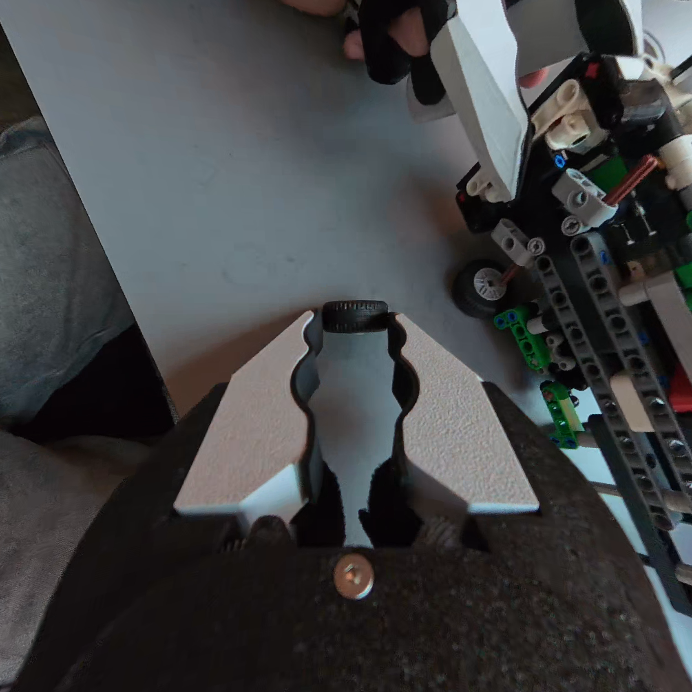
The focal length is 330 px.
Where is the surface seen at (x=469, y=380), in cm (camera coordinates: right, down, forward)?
(3.6, 1.0, 9.3)

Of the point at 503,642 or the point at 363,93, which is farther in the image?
the point at 363,93

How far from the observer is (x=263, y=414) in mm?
84

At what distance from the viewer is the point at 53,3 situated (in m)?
0.195

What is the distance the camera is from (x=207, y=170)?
0.181m

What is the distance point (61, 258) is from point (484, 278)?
39.6 cm

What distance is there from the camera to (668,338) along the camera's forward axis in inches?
4.39

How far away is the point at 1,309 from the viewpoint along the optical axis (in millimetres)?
314

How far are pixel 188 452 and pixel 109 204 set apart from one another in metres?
0.159

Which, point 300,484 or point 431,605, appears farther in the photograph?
point 300,484

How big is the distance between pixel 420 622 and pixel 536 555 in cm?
2.4

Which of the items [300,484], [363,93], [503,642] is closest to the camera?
[503,642]

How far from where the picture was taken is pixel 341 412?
0.522 feet

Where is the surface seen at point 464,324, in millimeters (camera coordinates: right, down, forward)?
(65, -11, 176)

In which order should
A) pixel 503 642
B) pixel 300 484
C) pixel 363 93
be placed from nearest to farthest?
pixel 503 642
pixel 300 484
pixel 363 93

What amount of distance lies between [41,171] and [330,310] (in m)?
0.390

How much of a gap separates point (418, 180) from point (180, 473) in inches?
7.53

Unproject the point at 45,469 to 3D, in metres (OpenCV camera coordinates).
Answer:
(-0.257, 0.106, 0.292)

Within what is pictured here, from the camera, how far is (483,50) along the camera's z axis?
11.0cm

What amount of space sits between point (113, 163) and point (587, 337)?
0.241 meters

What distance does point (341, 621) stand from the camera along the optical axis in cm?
4.5

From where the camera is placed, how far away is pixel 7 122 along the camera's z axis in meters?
0.954

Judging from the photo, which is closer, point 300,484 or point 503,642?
point 503,642
